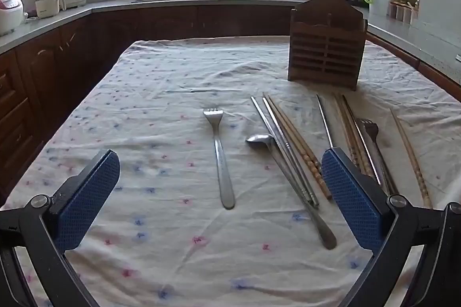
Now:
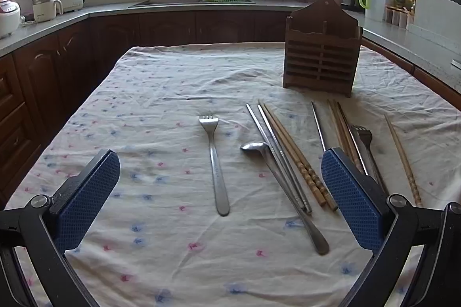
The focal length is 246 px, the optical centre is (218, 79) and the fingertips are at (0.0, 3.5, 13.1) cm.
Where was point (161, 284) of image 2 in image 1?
[163, 280]
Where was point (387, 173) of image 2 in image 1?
[393, 166]
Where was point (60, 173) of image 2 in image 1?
[61, 167]
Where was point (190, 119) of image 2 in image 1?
[194, 111]
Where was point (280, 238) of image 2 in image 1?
[286, 231]
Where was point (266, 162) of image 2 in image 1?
[272, 154]
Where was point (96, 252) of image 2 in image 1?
[98, 247]
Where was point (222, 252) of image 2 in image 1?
[227, 246]
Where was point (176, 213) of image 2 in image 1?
[178, 206]
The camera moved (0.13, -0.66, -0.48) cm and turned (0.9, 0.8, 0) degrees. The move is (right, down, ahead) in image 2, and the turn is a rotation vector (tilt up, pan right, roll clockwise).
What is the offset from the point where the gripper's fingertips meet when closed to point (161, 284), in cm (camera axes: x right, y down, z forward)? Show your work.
Same point in image 1: (163, 280)
Lens distortion: too large to triangulate
Estimated depth ≈ 13.9 cm
Right of the camera ≈ -4.6 cm
Down from the camera ≈ 16.2 cm
Offset = (right, down, depth) - fingertips = (-4.6, 16.2, 13.9) - (0.0, 3.5, 13.1) = (-4.6, 12.7, 0.8) cm
If I closed now, would that point be between the fingertips? no
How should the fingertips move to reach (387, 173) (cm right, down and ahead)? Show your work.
Same point in image 1: (393, 166)
Lens distortion: too large to triangulate
Estimated depth ≈ 23.7 cm
Right of the camera ≈ 21.1 cm
Down from the camera ≈ 11.8 cm
Offset = (right, down, depth) - fingertips = (21.1, 11.8, 23.7) - (0.0, 3.5, 13.1) = (21.1, 8.3, 10.6) cm
If I closed now, would that point be between the fingertips? no
